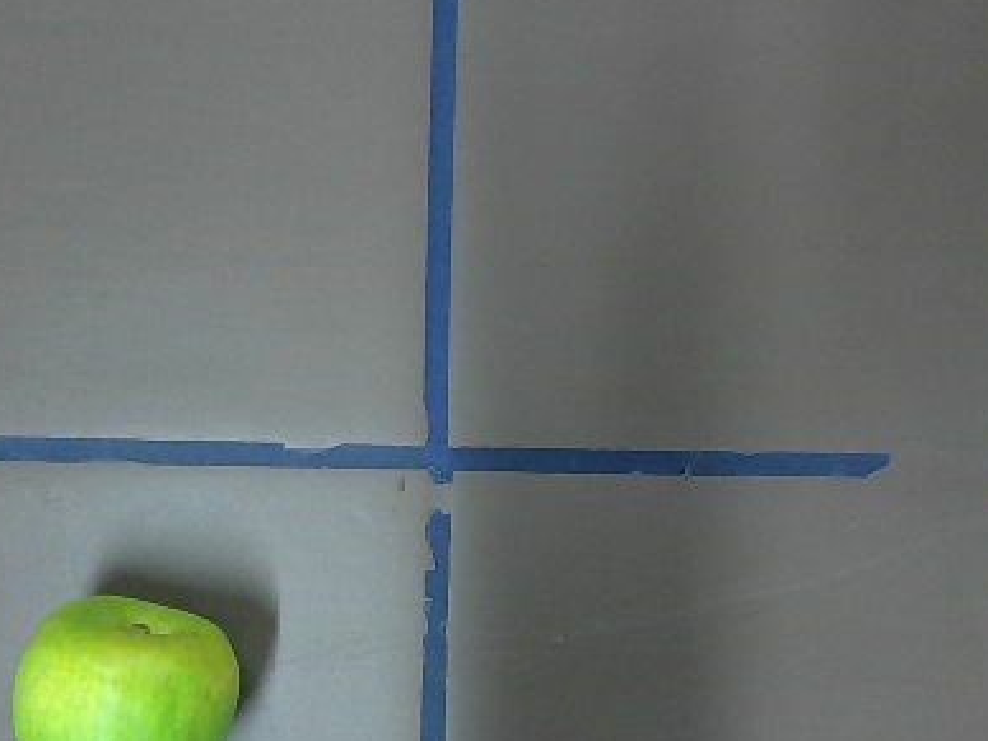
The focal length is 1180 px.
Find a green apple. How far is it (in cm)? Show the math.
Location: (128, 683)
Edges: (16, 682), (224, 734)
Size in pixels = √((224 − 16)² + (734 − 682)²) = 214 px
Physical size ≈ 7.7 cm
Depth = focal length × physical size ÷ size in pixels = 1180 × 7.7 ÷ 214 = 42.5 cm
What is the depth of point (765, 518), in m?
0.485
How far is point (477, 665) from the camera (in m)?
0.487
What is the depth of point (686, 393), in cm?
48.2
